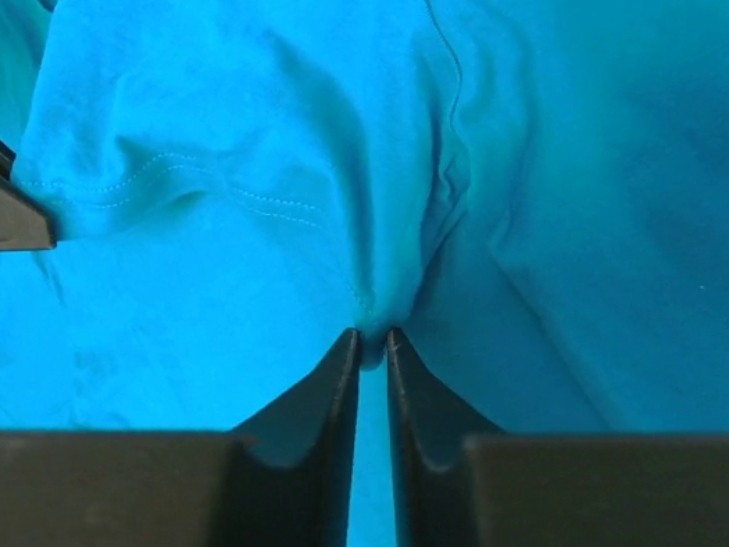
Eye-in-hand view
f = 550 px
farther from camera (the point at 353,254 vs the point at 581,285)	The point at 353,254
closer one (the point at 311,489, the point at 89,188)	The point at 311,489
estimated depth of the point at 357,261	14 centimeters
